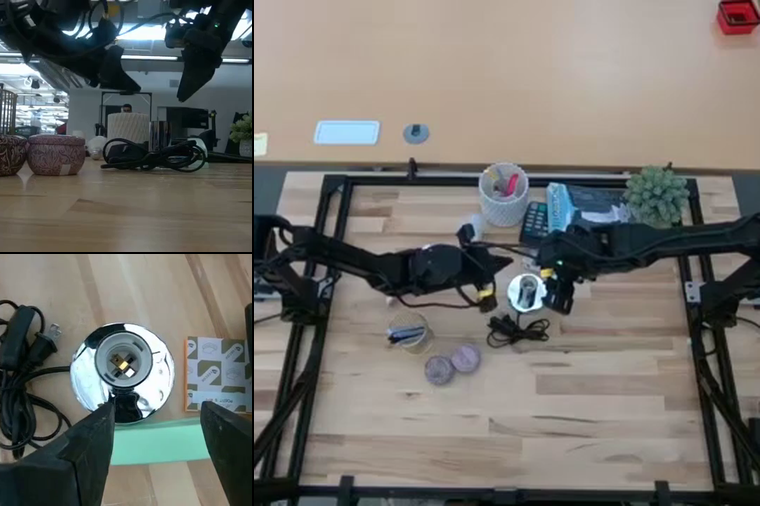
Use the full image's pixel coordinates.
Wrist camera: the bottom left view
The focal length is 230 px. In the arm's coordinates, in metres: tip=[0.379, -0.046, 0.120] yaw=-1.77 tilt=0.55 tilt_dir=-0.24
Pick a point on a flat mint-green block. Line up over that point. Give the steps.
Flat mint-green block: at (155, 442)
Going straight down, the gripper lands at: (144, 420)
Error right in the image ~ 0.007 m
Error up in the image ~ -0.017 m
Image right, in the arm's axes = (cos(yaw), sin(yaw)) = (cos(-1.77), sin(-1.77)) = (-0.198, -0.980)
Image up, in the arm's axes = (-sin(yaw), cos(yaw)) = (0.980, -0.198)
Move = error right * image right + error up * image up = 0.007 * (-0.198, -0.980) + (-0.017) * (0.980, -0.198) = (-0.018, -0.003) m
New position = tip + move = (0.379, -0.046) + (-0.018, -0.003) = (0.361, -0.049) m
Length of the move = sqrt((-0.018)**2 + (-0.003)**2) = 0.018 m
Lined up before the move (within 0.02 m)? 0.018 < 0.02, so yes
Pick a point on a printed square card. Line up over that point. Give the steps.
Printed square card: at (219, 375)
Going straight down, the gripper lands at: (144, 420)
Error right in the image ~ 0.074 m
Error up in the image ~ 0.046 m
Image right, in the arm's axes = (cos(yaw), sin(yaw)) = (cos(-1.77), sin(-1.77)) = (-0.198, -0.980)
Image up, in the arm's axes = (-sin(yaw), cos(yaw)) = (0.980, -0.198)
Move = error right * image right + error up * image up = 0.074 * (-0.198, -0.980) + 0.046 * (0.980, -0.198) = (0.030, -0.082) m
New position = tip + move = (0.379, -0.046) + (0.030, -0.082) = (0.409, -0.128) m
Length of the move = sqrt(0.030**2 + (-0.082)**2) = 0.087 m
Lined up before the move (within 0.02 m)? 0.087 >= 0.02, so no
